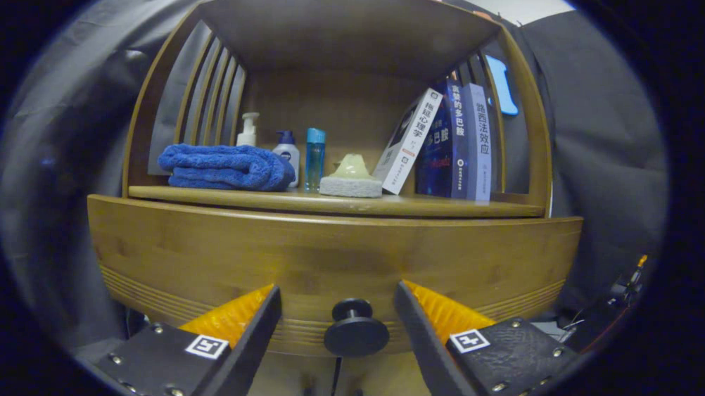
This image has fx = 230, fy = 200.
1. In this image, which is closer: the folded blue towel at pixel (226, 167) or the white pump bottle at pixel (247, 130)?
The folded blue towel.
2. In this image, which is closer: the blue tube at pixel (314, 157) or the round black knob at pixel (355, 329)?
The round black knob.
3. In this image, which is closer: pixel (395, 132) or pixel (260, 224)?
Pixel (260, 224).
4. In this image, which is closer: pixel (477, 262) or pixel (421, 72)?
Pixel (477, 262).
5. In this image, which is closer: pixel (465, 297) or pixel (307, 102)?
Pixel (465, 297).
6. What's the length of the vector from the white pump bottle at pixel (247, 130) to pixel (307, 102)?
185 mm.
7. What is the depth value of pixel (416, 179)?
555 mm.
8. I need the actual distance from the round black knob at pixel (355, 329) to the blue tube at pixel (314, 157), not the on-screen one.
398 mm.
